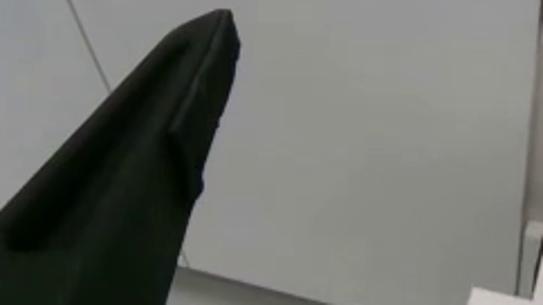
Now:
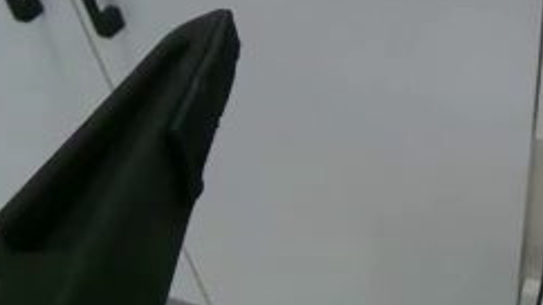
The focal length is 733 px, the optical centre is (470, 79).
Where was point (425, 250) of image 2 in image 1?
[418, 187]
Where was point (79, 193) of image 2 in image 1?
on the gripper
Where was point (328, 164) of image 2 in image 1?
[310, 86]
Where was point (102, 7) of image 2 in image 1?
out of view
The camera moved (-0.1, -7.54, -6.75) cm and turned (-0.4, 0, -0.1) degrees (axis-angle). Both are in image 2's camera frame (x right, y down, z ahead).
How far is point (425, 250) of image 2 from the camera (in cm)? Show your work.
In image 1: (418, 187)
Lens distortion: small
With the camera's turn undone = (418, 187) rotated by (0.4, 0, 0.1) degrees = (418, 182)
Shift in y = 182 - 250 = -68 px
Pixels from centre = 182 - 79 = 103 px
Depth = (focal length × move down - pixels from centre × move ahead) / shift = (733 × (-7.54) - 103 × (-6.75)) / (-68) = (-5526.82 - (-695.25)) / (-68) = -4831.57 / (-68) = 71.1 cm
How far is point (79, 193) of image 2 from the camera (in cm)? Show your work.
In image 1: it moves with the camera, so can't triangulate
Estimated depth ≈ 8.8 cm
